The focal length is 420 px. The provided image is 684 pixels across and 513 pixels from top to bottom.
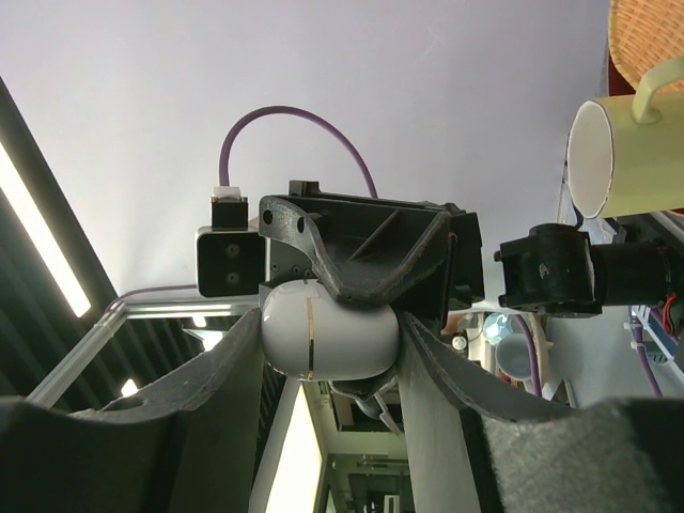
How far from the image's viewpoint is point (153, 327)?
2.877 meters

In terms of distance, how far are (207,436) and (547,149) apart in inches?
28.09

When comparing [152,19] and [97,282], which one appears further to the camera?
[97,282]

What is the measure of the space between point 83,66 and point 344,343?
758mm

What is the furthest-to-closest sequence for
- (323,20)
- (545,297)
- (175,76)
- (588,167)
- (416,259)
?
(175,76) > (323,20) > (545,297) > (588,167) > (416,259)

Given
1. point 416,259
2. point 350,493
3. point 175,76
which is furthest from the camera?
point 350,493

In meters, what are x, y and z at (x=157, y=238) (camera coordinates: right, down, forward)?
(-0.366, -0.037, 0.834)

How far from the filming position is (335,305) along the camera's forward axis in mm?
129

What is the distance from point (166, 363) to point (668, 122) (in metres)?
3.253

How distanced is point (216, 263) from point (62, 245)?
7.489 ft

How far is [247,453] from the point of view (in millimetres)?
104

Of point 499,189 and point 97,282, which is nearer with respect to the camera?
point 499,189

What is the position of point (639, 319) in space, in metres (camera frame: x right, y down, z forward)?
(0.336, 0.069, 0.463)

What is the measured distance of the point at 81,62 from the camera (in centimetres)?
66.3

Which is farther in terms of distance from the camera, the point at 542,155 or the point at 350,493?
the point at 350,493

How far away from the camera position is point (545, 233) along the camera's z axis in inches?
15.72

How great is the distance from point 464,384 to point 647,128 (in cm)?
26.3

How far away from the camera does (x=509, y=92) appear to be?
0.622 m

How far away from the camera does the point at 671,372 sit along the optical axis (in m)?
0.407

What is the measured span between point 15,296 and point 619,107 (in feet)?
7.836

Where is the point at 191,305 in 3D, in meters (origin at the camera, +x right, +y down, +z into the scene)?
(-0.308, 0.099, 0.866)

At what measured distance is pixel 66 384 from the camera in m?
0.771

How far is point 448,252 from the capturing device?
198 mm
